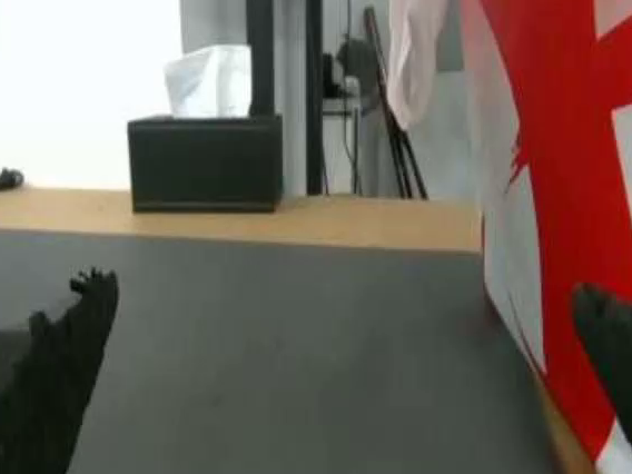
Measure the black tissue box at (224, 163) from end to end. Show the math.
Physical size ≈ 21.0 cm
Endpoints: (131, 165), (282, 162)
Size in pixels = √((282 - 131)² + (165 - 162)²) = 151 px
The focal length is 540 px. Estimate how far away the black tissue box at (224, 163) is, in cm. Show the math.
Depth = focal length × physical size / size in pixels = 540 × 21.0 / 151 = 75.1 cm
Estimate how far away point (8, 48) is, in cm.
92.3
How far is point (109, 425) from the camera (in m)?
0.31
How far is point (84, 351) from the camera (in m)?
0.11
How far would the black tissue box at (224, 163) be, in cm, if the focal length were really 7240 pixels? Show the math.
Depth = focal length × physical size / size in pixels = 7240 × 21.0 / 151 = 1006.9 cm
